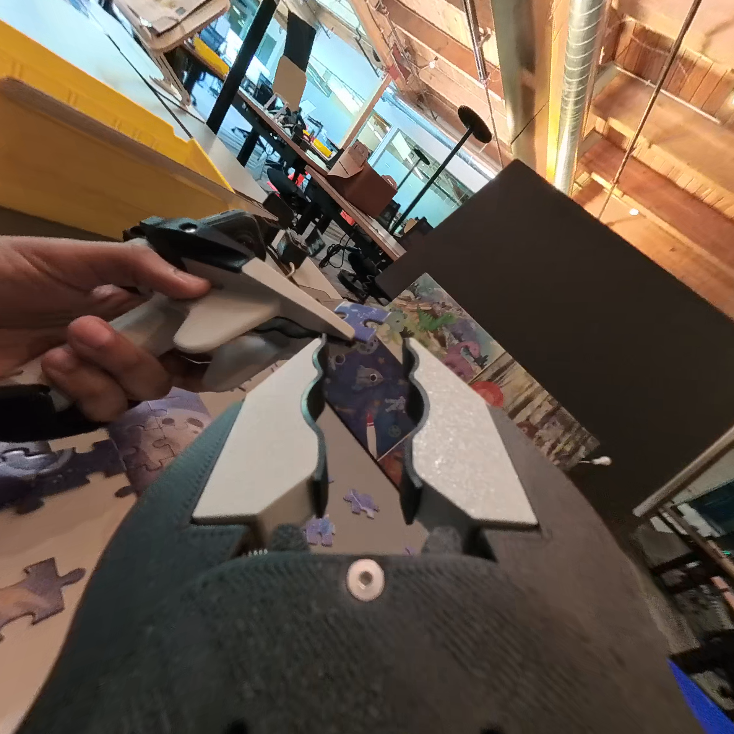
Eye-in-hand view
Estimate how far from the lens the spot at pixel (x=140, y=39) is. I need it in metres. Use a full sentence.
In camera coordinates, the spot at pixel (x=140, y=39) has a depth of 0.79 m.

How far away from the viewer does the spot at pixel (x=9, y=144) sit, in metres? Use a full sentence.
Seen from the camera, the spot at pixel (x=9, y=144) lies at a depth of 0.26 m.

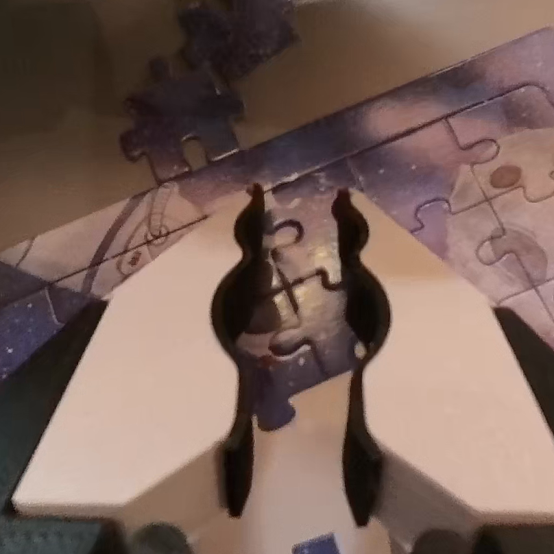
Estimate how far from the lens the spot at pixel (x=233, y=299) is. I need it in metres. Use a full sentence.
In camera coordinates, the spot at pixel (x=233, y=299) has a depth of 0.10 m.

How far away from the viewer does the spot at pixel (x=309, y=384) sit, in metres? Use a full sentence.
Seen from the camera, the spot at pixel (x=309, y=384) lies at a depth of 0.15 m.

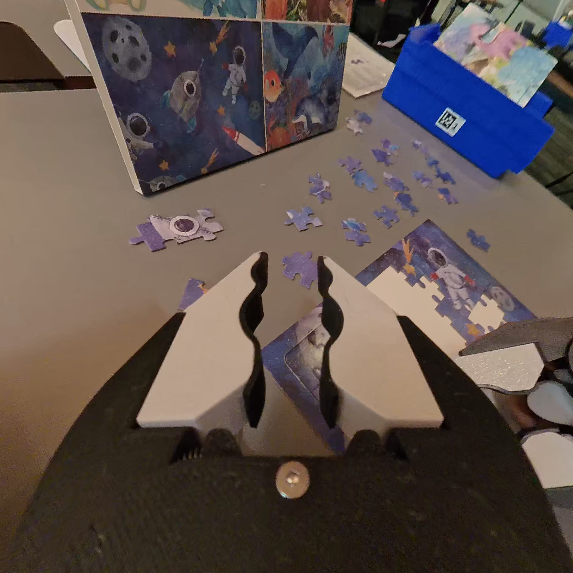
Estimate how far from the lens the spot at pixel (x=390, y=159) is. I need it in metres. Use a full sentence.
In camera coordinates, the spot at pixel (x=390, y=159) has a depth of 0.42 m.

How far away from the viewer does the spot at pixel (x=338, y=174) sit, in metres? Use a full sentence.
Seen from the camera, the spot at pixel (x=338, y=174) lies at a depth of 0.35 m.

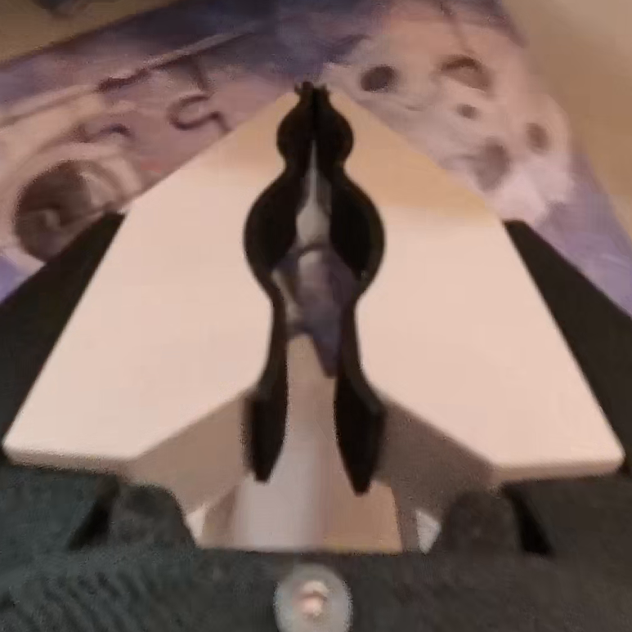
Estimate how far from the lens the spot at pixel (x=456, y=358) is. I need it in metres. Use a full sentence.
In camera coordinates, the spot at pixel (x=456, y=358) has a depth of 0.08 m.

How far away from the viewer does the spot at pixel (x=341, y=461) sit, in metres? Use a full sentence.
Seen from the camera, the spot at pixel (x=341, y=461) lies at a depth of 0.15 m.

